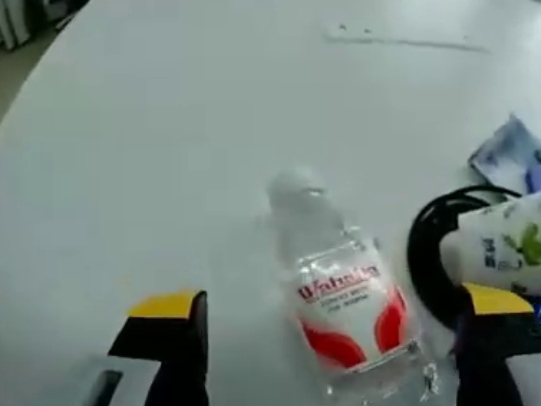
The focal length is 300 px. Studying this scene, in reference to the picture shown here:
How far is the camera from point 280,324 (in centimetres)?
17.0

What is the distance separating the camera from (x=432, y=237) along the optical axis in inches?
7.41

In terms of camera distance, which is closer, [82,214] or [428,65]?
[82,214]

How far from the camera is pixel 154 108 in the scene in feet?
0.89

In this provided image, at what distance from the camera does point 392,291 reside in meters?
0.12

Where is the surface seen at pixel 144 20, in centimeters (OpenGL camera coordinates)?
(-21.1, 27.0, -38.6)

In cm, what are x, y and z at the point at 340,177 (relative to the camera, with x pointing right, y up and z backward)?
(5.3, 1.9, -22.5)

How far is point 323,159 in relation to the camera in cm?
23.4

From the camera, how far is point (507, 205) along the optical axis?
13.5cm

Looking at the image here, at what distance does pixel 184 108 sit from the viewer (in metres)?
0.27

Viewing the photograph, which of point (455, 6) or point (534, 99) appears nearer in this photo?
point (534, 99)

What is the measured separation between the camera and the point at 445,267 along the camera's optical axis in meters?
0.17

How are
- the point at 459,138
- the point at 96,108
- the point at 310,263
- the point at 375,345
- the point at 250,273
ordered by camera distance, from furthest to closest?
the point at 96,108, the point at 459,138, the point at 250,273, the point at 310,263, the point at 375,345

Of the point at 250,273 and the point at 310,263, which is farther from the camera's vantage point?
the point at 250,273

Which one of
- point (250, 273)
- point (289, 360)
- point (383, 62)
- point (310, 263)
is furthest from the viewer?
point (383, 62)

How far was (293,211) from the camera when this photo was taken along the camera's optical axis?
164 mm

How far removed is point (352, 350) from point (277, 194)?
0.314 feet

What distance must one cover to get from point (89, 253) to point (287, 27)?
34.8cm

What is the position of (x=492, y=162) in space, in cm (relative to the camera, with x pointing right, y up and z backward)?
(19.4, 3.1, -21.5)

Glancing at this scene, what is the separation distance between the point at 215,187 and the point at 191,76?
0.484ft

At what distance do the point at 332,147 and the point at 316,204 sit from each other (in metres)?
0.09

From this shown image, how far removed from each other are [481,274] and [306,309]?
0.10 m

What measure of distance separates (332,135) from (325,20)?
0.23 metres
